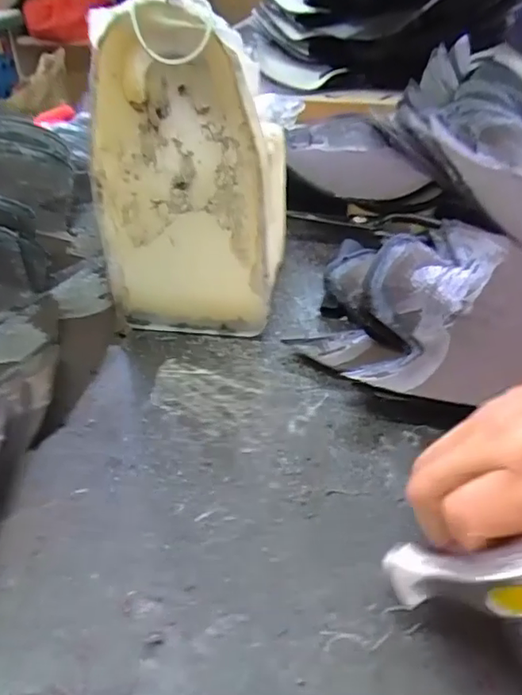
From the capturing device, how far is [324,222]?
19.99 inches

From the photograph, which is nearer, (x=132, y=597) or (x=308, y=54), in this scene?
(x=132, y=597)

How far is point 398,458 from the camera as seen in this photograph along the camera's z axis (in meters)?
0.32

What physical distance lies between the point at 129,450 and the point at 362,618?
0.15 m

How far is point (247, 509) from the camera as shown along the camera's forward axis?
0.964 feet

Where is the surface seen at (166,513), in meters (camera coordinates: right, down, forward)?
(-0.048, 0.086, 0.294)

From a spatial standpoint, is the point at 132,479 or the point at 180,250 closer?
the point at 132,479

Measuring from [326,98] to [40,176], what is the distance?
1.795ft

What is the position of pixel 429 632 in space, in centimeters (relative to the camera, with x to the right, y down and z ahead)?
(7.1, 12.0, 24.2)

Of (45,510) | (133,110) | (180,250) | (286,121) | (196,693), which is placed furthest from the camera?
(286,121)

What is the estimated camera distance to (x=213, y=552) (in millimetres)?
274

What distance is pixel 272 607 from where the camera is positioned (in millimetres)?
253

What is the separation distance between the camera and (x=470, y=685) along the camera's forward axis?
226mm

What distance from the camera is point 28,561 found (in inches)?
10.81

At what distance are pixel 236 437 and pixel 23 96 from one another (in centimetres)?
206.9

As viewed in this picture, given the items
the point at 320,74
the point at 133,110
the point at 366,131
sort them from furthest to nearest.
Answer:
the point at 320,74, the point at 366,131, the point at 133,110

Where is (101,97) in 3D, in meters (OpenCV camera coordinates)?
(-0.095, -0.149, 0.334)

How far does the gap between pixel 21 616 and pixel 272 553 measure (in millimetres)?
115

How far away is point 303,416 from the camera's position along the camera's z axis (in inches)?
13.58

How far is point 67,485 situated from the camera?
12.18 inches

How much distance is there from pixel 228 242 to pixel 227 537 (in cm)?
19.0

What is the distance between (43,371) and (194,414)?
0.10m

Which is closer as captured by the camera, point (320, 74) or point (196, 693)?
point (196, 693)
